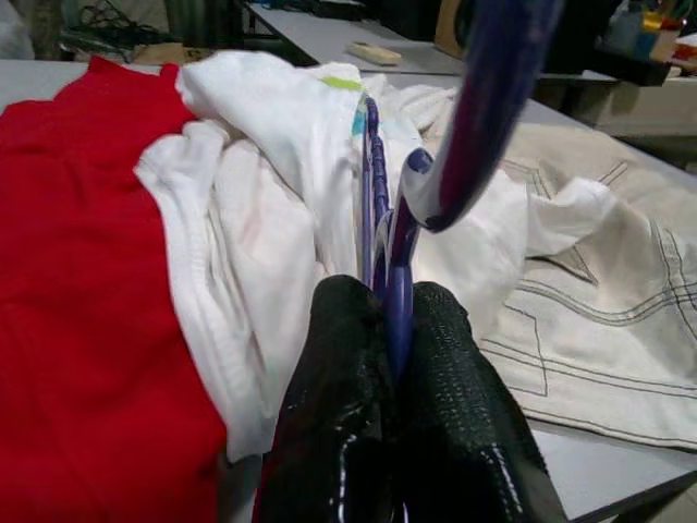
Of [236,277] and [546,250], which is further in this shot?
[546,250]

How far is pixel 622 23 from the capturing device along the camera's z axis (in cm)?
92.5

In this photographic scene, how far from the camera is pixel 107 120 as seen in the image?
0.35 meters

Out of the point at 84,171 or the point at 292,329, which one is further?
the point at 84,171

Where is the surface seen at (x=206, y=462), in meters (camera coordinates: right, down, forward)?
(-0.046, 0.064, 0.142)

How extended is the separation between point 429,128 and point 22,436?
1.179 feet

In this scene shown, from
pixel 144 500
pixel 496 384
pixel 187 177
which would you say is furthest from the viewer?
pixel 187 177

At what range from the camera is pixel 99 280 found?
0.17 meters

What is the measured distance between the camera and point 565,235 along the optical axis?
283mm

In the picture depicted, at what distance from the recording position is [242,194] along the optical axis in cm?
21.4

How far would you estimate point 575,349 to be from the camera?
23.1 cm

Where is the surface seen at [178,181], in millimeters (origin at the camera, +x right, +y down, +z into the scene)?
(-87, -41, 223)

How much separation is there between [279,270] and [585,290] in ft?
0.65

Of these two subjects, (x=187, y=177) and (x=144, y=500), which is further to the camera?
(x=187, y=177)

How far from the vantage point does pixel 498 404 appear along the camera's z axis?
0.199ft

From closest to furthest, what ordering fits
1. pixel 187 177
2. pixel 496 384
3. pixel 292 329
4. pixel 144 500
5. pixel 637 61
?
pixel 496 384 → pixel 144 500 → pixel 292 329 → pixel 187 177 → pixel 637 61

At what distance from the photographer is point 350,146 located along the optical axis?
0.835 ft

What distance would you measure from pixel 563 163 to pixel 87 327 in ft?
1.20

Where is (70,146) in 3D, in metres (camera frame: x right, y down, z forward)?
(-0.187, -0.077, 0.294)

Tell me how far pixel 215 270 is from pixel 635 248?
0.25 metres

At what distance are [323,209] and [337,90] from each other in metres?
0.15

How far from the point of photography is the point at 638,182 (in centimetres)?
34.9

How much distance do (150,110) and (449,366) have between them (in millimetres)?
396
